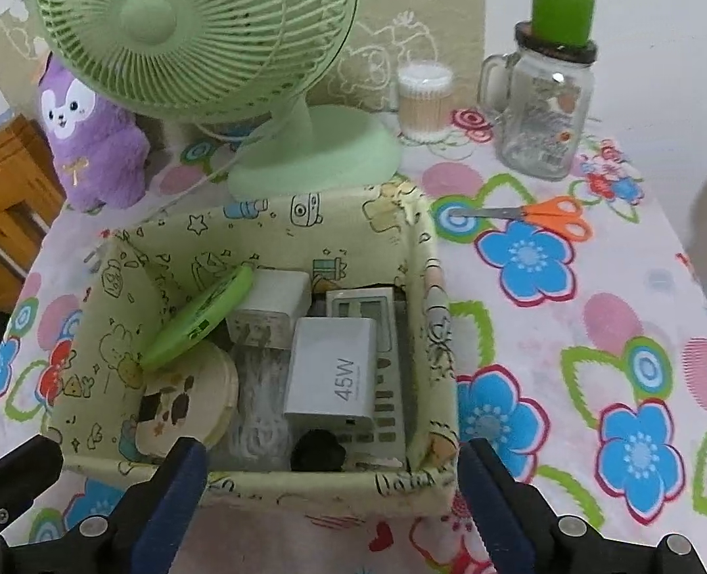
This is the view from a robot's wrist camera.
which is nearer, the cotton swab tub located at (423, 99) or the green oval gadget located at (200, 316)
=> the green oval gadget
which is nearer, the pale green fabric storage box located at (262, 490) or the black key located at (321, 450)
=> the pale green fabric storage box
which is nearer, pixel (505, 286) or pixel (282, 228)
=> pixel (282, 228)
which is nearer, pixel (346, 485) or the green desk fan located at (216, 33)
=> pixel (346, 485)
